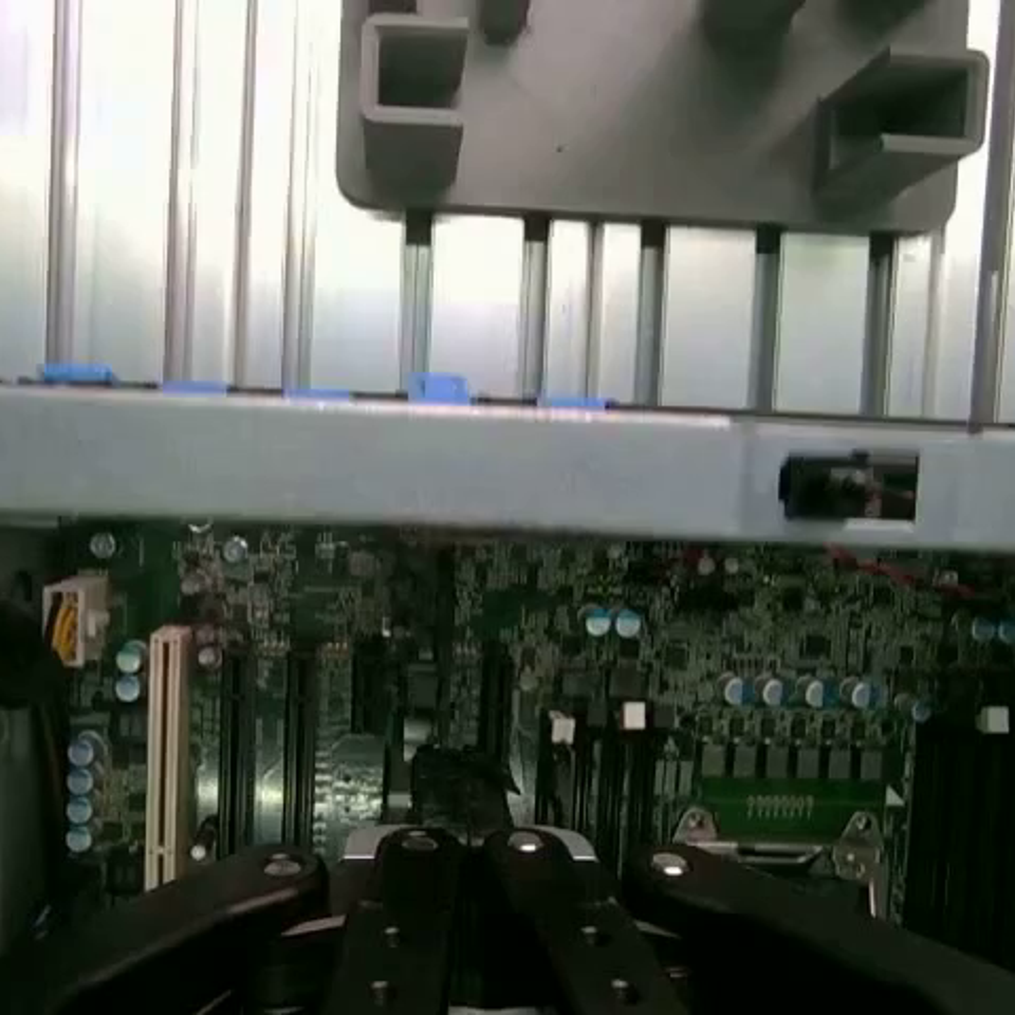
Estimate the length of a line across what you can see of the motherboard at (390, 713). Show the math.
Physical size: about 27.3 cm
Edge pixels: (70, 706), (919, 727)
Apparent size = sqrt((919 - 70)^2 + (727 - 706)^2) = 849 px
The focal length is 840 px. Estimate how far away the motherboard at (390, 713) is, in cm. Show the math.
Depth = focal length * physical size / apparent size = 840 * 27.3 / 849 = 27.0 cm
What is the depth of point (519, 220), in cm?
27.8
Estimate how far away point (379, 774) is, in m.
0.265
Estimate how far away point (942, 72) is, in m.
0.239
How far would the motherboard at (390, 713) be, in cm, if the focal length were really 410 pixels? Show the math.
Depth = focal length * physical size / apparent size = 410 * 27.3 / 849 = 13.2 cm
